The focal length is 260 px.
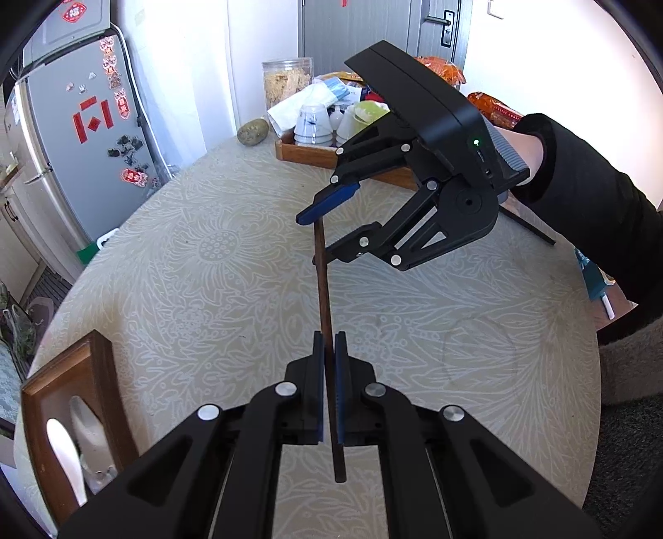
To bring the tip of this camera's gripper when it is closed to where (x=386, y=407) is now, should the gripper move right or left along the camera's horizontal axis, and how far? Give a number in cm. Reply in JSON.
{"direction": "right", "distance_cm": 1.8}

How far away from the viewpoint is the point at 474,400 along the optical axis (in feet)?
0.506

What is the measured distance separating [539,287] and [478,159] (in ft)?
0.742

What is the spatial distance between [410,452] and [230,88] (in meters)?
0.985

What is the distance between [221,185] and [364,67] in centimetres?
28.7

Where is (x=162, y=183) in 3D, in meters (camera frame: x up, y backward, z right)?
(0.340, -0.762, -0.627)

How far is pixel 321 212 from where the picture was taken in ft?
0.682

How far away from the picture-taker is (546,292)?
8.50 inches

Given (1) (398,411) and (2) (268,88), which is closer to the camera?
(1) (398,411)

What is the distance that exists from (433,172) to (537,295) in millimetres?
195

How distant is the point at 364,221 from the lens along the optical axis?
27.2cm

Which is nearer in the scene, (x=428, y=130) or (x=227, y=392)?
(x=428, y=130)

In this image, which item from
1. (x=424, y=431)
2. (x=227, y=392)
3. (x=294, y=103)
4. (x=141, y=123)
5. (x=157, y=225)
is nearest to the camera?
(x=424, y=431)

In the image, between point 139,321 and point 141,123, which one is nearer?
point 139,321

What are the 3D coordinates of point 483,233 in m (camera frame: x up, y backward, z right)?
(0.025, -0.136, 0.096)

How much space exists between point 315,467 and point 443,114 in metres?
0.198

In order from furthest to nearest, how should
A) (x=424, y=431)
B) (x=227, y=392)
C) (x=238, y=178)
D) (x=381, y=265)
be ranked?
(x=238, y=178) → (x=381, y=265) → (x=227, y=392) → (x=424, y=431)

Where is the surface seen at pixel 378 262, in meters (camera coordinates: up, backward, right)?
(0.011, -0.237, 0.046)

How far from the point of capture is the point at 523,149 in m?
0.123

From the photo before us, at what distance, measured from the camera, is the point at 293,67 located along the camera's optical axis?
34.4 cm

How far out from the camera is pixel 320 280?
0.161m

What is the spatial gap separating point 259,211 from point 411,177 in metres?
0.196

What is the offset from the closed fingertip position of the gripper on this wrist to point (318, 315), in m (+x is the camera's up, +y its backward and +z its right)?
(0.002, -0.071, -0.009)

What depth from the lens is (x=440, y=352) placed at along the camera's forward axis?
0.593 ft

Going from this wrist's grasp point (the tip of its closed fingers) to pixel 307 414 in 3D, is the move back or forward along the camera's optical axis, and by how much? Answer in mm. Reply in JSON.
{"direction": "back", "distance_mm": 59}

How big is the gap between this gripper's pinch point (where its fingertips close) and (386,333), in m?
0.077

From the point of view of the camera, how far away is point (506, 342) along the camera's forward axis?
0.182m
